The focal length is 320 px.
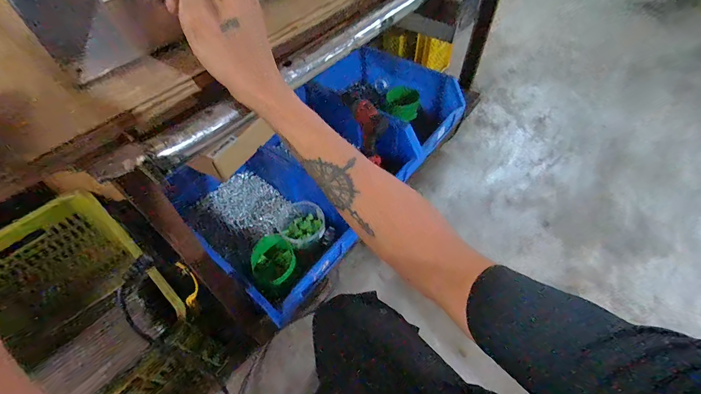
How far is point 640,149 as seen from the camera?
1.155 metres

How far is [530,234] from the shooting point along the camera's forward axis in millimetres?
1035

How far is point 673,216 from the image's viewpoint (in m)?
1.035

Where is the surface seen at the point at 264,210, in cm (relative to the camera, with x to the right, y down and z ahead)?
(-23.8, 3.7, 88.8)

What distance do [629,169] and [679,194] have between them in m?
0.182

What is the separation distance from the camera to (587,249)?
99.2cm

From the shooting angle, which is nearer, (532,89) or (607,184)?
(607,184)

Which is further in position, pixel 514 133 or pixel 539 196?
pixel 514 133

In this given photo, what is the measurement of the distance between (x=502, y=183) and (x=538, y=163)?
0.635 feet

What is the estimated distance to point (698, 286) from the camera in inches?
35.58

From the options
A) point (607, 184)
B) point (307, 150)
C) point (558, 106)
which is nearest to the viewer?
point (307, 150)

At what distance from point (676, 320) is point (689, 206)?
57.6 cm

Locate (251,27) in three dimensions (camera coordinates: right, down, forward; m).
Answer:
(-0.078, -0.134, 0.252)

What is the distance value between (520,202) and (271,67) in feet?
3.486

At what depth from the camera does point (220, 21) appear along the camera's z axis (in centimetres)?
23.5

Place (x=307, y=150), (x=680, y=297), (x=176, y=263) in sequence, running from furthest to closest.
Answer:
(x=680, y=297)
(x=176, y=263)
(x=307, y=150)

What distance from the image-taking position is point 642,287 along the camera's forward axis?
903 mm

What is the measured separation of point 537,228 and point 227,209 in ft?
3.168

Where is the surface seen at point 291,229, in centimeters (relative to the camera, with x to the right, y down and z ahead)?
(-14.9, 8.3, 80.9)

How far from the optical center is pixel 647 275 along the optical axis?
0.928 meters

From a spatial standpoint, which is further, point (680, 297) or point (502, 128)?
point (502, 128)

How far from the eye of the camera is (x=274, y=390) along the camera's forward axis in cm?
82.6

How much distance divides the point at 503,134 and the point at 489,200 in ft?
1.121
